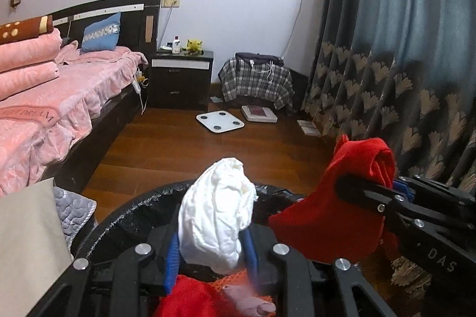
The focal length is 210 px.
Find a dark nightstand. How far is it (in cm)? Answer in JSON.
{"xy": [179, 77], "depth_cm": 155.1}
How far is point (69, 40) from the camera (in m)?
1.51
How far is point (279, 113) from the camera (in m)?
1.84
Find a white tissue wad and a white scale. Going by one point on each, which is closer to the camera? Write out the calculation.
White tissue wad: pixel (217, 206), depth ≈ 8.9 cm
White scale: pixel (219, 121), depth ≈ 159.2 cm
Compare the depths: 8.9 < 159.2
Closer to the camera: white tissue wad
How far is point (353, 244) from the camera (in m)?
0.13
